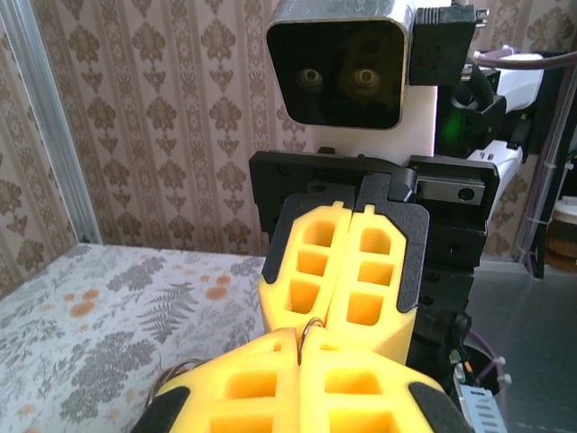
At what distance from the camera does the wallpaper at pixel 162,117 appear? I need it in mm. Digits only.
738

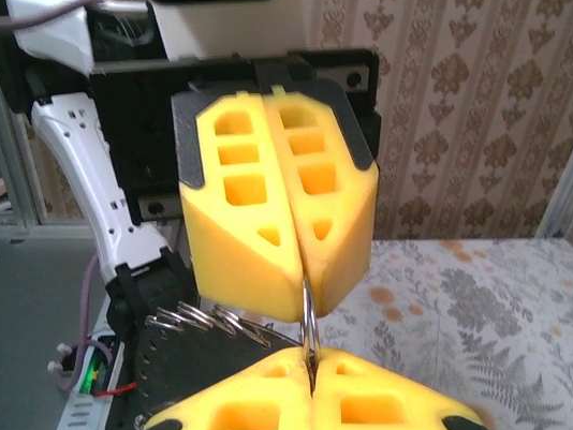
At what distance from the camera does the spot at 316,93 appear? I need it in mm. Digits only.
127

